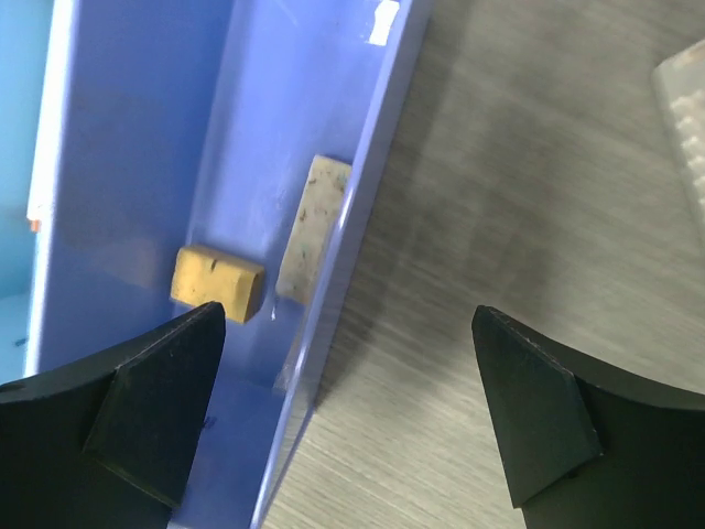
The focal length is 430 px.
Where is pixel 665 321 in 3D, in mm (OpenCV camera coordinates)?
(111, 20, 152)

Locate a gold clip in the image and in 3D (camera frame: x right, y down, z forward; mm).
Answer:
(218, 277), at (-51, 5, 162)

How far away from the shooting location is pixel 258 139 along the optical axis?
0.162 m

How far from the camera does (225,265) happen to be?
16.1 cm

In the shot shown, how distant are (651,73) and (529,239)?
0.065 metres

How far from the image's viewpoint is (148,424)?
0.096m

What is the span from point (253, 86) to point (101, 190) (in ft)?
0.219

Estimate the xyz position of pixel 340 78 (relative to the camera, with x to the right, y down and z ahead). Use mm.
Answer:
(-5, -66, 153)

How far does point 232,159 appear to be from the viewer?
0.165m

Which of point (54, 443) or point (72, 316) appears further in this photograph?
point (72, 316)

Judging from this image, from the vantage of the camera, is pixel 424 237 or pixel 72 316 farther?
pixel 424 237

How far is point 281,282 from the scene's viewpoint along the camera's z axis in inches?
6.42

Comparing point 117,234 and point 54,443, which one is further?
point 117,234

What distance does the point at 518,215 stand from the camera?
0.155 metres

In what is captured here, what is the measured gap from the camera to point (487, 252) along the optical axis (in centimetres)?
15.9

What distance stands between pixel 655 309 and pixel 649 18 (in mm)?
96

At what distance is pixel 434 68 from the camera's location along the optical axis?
150mm

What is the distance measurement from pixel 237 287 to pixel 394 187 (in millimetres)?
69

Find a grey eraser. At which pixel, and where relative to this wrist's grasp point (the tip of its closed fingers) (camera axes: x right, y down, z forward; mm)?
(311, 226), offset (-13, -31, 5)
